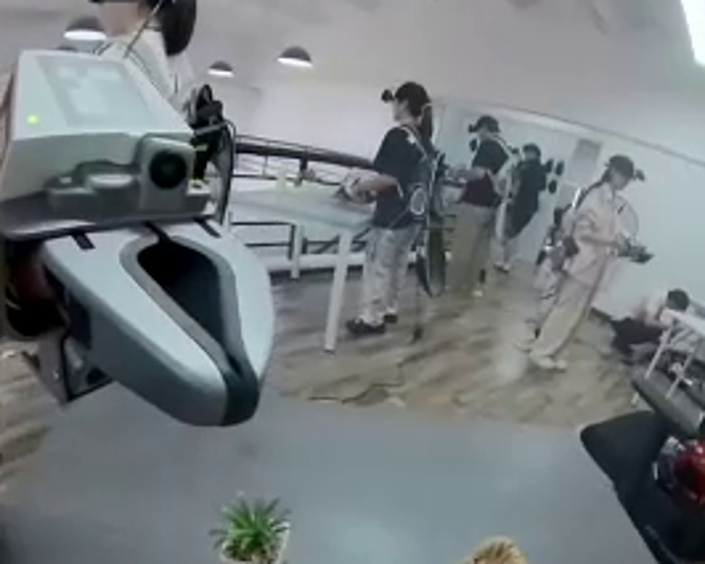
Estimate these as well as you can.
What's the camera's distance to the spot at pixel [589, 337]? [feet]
12.0 ft or so.
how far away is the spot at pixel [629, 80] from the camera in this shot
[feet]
It's about 13.1 ft away.
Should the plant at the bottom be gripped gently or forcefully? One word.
Gently
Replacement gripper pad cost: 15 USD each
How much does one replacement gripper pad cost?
15 USD
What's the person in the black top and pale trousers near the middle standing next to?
They are standing next to a table with white legs.
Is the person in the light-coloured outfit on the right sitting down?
No, they're standing.
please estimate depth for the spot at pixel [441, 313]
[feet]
About 11.4 ft.
